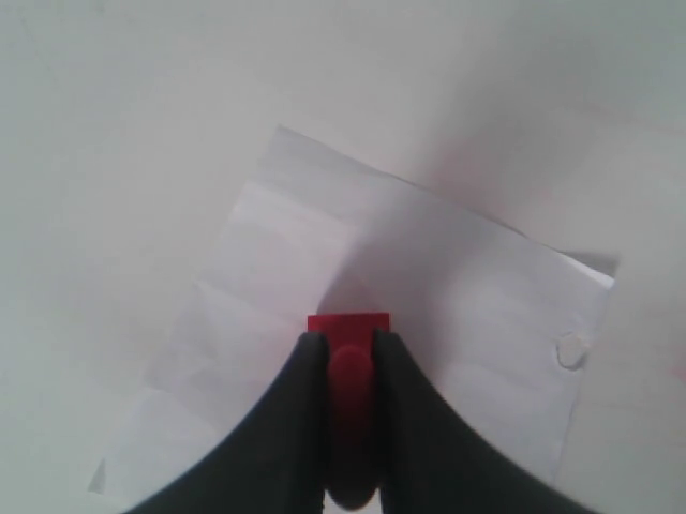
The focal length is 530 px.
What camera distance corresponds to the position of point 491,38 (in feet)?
0.490

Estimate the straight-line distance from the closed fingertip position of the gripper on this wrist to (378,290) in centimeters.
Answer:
2.7

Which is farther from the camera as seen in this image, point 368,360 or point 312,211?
point 312,211

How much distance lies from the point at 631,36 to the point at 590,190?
4.6 cm

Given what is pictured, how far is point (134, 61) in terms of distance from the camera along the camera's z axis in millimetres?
150

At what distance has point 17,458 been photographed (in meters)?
0.136

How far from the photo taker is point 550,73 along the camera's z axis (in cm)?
14.7

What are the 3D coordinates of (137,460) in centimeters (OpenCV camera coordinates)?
(-5.2, 5.8, 13.5)

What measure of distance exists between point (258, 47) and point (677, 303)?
0.132m

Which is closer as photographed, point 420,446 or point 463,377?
point 420,446

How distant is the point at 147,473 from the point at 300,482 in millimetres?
88

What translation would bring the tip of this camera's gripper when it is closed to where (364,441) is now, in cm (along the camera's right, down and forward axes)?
(0.3, 0.6, -2.3)

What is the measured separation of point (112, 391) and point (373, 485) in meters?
0.077

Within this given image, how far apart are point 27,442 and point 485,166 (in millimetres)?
140

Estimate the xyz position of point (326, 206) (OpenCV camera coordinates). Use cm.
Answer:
(-0.4, -0.7, 14.3)

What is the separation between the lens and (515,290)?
0.456 feet

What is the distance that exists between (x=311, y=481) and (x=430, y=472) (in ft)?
0.065

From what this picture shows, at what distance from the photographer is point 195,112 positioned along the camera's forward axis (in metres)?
0.148

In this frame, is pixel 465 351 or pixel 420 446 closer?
pixel 420 446

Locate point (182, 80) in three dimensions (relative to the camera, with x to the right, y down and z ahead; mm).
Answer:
(-45, -43, 149)

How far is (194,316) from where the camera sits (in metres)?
0.140

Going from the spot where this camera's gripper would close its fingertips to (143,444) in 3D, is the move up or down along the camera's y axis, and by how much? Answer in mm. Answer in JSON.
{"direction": "down", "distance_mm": 22}

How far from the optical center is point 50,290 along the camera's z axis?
0.465ft

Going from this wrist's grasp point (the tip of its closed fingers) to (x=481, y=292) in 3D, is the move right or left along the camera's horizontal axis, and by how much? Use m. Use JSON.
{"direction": "right", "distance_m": 0.035}

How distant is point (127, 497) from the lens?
0.134 metres

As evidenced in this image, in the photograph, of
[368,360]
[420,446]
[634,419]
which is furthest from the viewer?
[634,419]

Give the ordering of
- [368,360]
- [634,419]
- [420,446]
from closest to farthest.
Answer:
[420,446], [368,360], [634,419]
